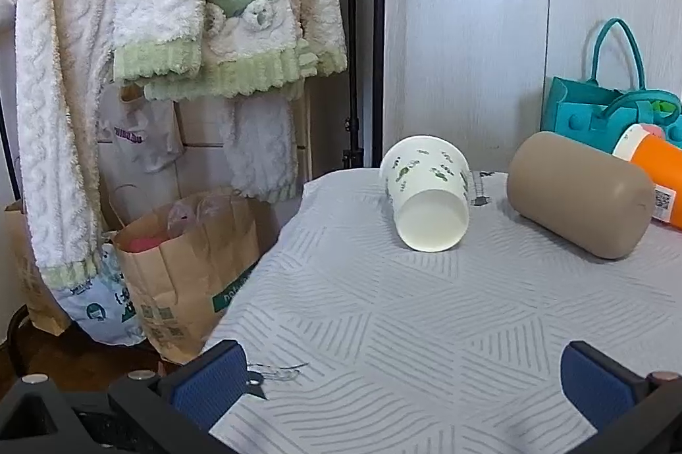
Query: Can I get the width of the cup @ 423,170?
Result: Around 60 millimetres
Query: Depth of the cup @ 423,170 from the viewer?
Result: Around 357 millimetres
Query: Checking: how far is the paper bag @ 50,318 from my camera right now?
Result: Around 1026 millimetres
